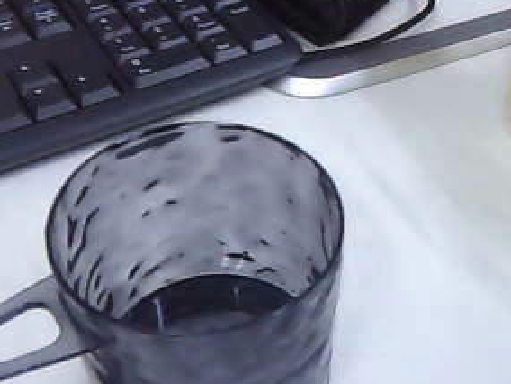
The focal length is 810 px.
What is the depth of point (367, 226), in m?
0.346
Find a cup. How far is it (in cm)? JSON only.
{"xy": [193, 237], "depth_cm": 26.5}
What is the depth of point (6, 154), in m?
0.337
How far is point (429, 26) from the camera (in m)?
0.444
